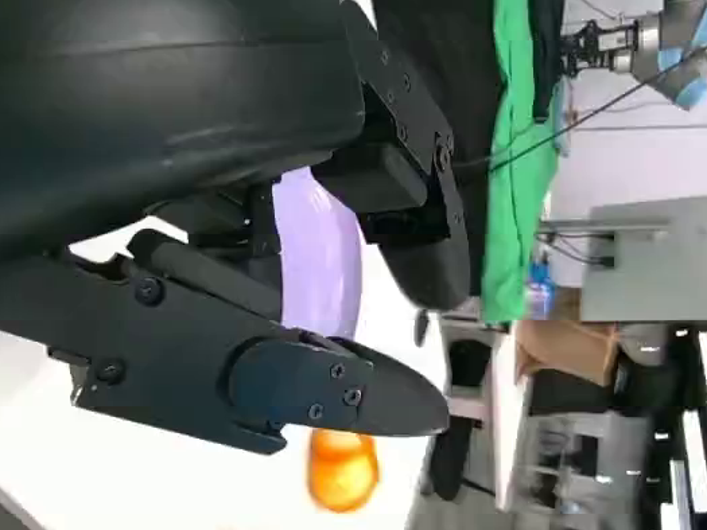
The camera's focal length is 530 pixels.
Seen from the camera, which is farther off, the plate at column 321, row 257 or the spot at pixel column 571, row 510?
=> The spot at pixel column 571, row 510
Seen from the camera, which is farther off, the spot at pixel column 649, row 51 or the spot at pixel column 396, row 34?
=> The spot at pixel column 649, row 51
Seen from the camera, which is farther off, the spot at pixel column 573, row 460 or the spot at pixel column 135, row 439?
=> The spot at pixel column 573, row 460
Seen from the camera, which is farther off, the spot at pixel column 315, row 526 or the spot at pixel column 608, row 311?
=> The spot at pixel column 608, row 311
Find the real distance, not the image one, between the plate at column 321, row 257 and the spot at pixel column 135, row 439.
=> About 21.8 centimeters
